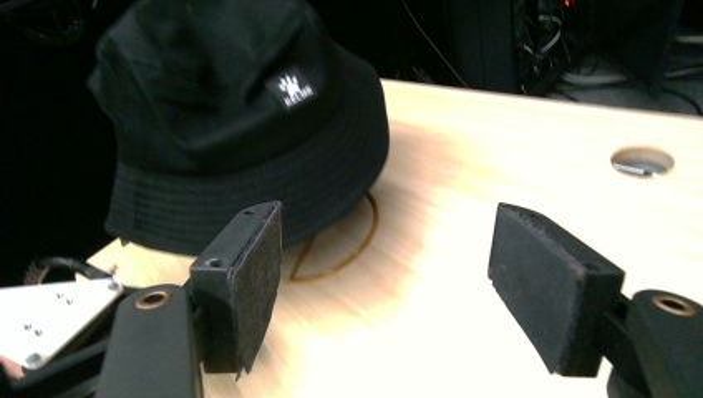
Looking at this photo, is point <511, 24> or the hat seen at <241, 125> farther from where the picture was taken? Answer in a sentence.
In terms of distance to the camera, between point <511, 24> and the hat seen at <241, 125> the larger belongs to point <511, 24>.

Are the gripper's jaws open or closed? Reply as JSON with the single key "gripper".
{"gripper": "open"}

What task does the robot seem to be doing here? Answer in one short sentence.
It seems to be reaching over a table to pick up or move a black bucket hat, or having just released it.

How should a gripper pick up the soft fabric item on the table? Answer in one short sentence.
Pinch a fold of its brim or crown gently and lift it slowly.

